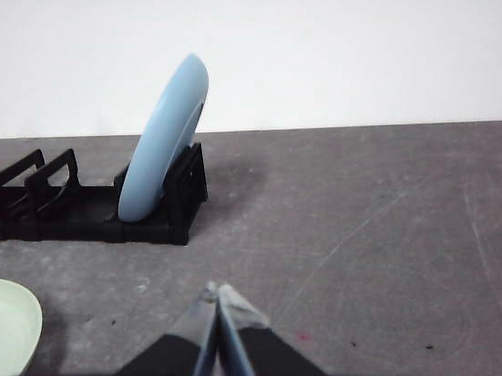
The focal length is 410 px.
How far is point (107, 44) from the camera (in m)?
0.752
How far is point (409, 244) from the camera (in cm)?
40.9
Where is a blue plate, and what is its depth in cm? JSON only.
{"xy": [169, 131], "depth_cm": 37.8}
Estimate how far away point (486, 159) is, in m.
0.562
